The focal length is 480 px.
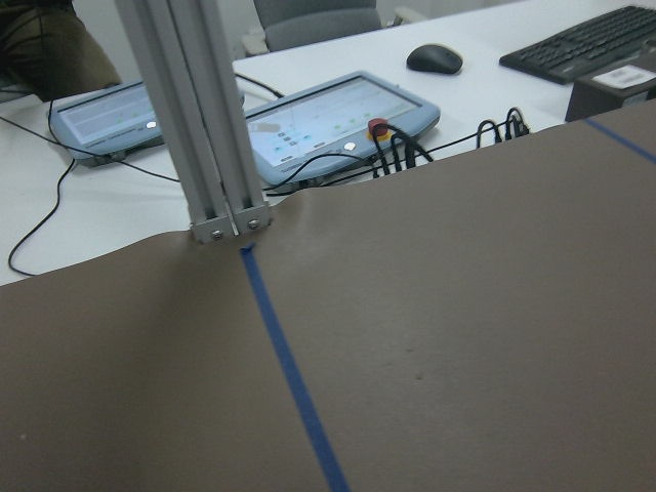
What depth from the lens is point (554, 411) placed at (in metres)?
0.280

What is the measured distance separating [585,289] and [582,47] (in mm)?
715

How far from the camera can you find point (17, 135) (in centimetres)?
83.2

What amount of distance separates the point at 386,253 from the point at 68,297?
26.0cm

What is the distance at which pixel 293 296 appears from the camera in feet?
1.193

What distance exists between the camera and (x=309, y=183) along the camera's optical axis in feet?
2.067

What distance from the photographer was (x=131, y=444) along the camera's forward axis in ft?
0.943

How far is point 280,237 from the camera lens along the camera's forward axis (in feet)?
1.360

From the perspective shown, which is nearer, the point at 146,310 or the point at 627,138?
the point at 146,310

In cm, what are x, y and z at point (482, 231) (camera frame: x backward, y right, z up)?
(-40.0, 13.0, 1.4)

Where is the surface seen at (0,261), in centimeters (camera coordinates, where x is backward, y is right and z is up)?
(-58.5, -40.4, -1.7)

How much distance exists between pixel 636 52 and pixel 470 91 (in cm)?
31.3

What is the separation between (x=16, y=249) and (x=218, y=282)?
37.6 cm

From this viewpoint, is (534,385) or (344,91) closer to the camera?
(534,385)

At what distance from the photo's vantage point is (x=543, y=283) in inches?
13.88

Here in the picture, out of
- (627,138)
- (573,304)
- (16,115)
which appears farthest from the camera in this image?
(16,115)

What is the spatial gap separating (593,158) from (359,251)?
10.25 inches

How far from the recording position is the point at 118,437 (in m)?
0.291

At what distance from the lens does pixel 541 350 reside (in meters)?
0.312

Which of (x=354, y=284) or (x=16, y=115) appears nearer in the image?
(x=354, y=284)

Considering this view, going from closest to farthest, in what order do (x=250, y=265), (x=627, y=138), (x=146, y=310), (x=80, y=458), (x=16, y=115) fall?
(x=80, y=458)
(x=146, y=310)
(x=250, y=265)
(x=627, y=138)
(x=16, y=115)

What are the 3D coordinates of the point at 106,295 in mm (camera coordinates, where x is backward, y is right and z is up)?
(-381, -178, -38)

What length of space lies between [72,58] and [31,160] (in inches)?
15.18
